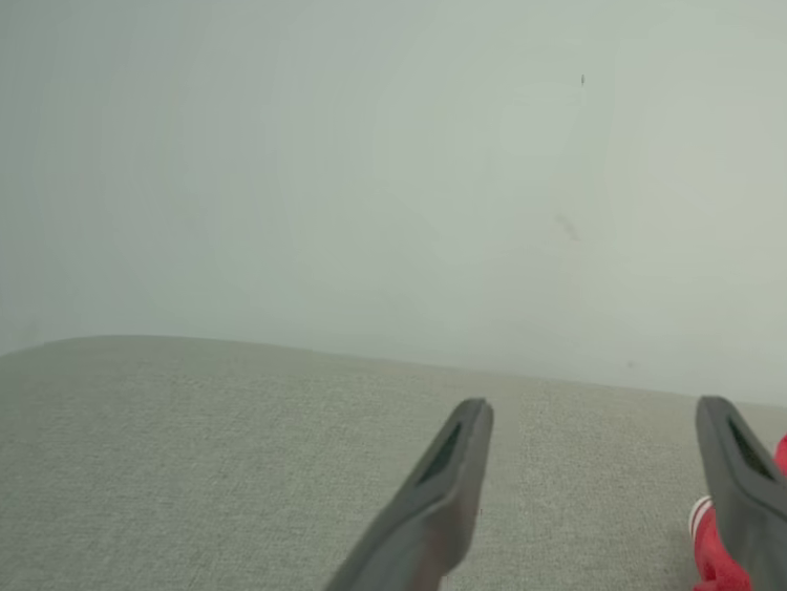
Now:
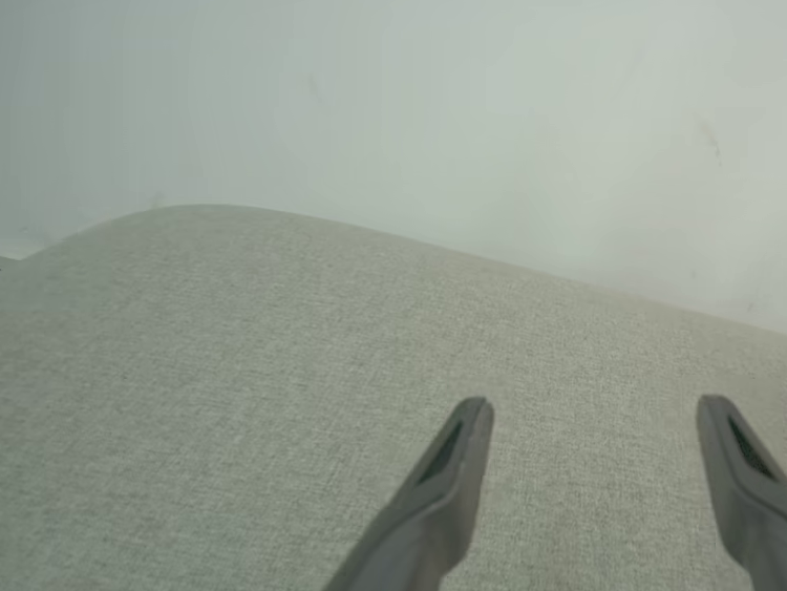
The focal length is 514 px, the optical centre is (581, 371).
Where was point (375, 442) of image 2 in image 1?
[235, 544]
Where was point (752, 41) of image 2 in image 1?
[588, 144]
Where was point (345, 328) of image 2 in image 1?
[212, 444]
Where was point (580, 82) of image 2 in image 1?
[443, 189]
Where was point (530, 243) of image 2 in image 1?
[417, 332]
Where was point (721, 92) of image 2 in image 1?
[569, 187]
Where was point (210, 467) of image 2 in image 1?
[80, 588]
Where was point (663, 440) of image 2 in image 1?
[504, 504]
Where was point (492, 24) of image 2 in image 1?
[356, 146]
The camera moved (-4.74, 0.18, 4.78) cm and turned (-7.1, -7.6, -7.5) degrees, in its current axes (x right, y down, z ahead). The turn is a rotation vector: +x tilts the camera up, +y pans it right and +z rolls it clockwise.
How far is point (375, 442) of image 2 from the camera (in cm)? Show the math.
Same point in image 1: (235, 544)
Lens distortion: too large to triangulate
Depth by eye ≈ 19.3 cm
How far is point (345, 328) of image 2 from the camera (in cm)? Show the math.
Same point in image 1: (212, 444)
Lens distortion: too large to triangulate
Depth by eye ≈ 24.6 cm
